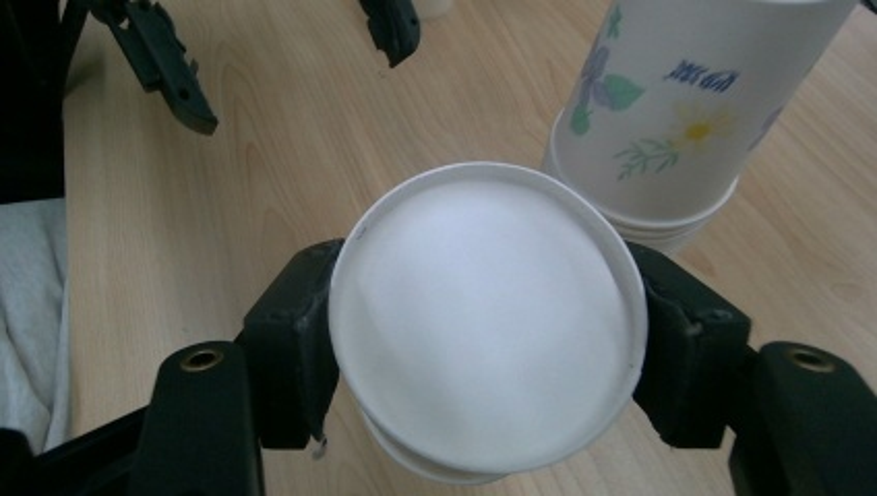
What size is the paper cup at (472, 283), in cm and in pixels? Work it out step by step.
True size ≈ 5.3 cm
Edges: (422, 176), (555, 461)
Apparent size = sqrt((555 - 422)^2 + (461 - 176)^2) = 315 px
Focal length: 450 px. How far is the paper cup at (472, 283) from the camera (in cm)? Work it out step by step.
Depth = focal length * true size / apparent size = 450 * 5.3 / 315 = 7.6 cm
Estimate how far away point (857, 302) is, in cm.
24.2
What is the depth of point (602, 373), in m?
0.076
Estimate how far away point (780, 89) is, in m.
0.120
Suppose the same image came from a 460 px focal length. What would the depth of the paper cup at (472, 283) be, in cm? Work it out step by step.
Depth = focal length * true size / apparent size = 460 * 5.3 / 315 = 7.7 cm
